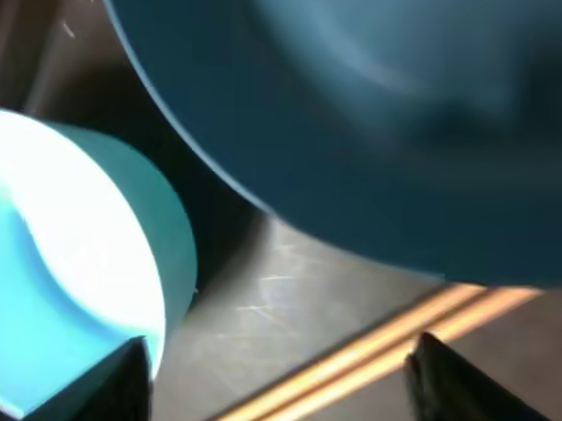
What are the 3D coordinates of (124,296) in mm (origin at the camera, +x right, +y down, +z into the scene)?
(-71, 39, 192)

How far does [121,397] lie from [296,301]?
104 mm

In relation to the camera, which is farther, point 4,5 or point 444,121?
point 4,5

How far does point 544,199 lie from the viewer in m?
0.124

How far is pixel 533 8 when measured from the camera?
0.129 m

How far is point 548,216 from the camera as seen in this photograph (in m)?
0.119

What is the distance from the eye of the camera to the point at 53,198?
7.31 inches

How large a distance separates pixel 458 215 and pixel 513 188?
0.019 metres

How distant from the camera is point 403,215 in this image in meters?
0.130

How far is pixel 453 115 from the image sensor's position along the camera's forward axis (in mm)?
141

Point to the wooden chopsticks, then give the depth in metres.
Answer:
[383, 357], 0.167 metres

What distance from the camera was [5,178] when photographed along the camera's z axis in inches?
6.90

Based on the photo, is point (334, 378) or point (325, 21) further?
point (334, 378)

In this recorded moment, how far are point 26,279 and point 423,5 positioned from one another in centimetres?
20.1

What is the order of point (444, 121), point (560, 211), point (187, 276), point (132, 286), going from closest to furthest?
1. point (560, 211)
2. point (444, 121)
3. point (187, 276)
4. point (132, 286)

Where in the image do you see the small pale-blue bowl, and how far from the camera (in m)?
(26,245), 0.198 m

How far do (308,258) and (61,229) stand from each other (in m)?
0.115

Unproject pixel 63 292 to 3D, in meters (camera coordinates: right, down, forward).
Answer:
(-0.105, 0.040, 0.203)

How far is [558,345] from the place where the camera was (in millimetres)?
150
